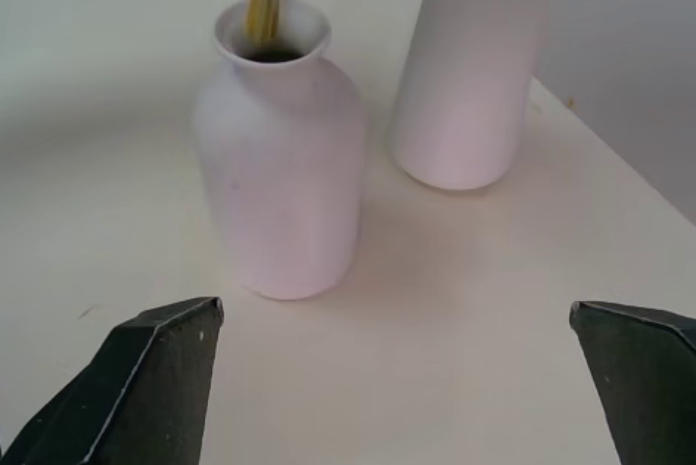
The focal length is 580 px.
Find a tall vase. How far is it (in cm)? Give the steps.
Location: (465, 52)
Endpoints: (415, 31), (536, 57)
Size in the image = sqrt((536 - 415)^2 + (57 - 31)^2) = 124 px
True size ≈ 6.8 cm
Depth = focal length * true size / size in the image = 580 * 6.8 / 124 = 31.8 cm
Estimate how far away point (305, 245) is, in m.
0.285
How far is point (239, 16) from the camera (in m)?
0.235
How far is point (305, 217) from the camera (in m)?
0.269
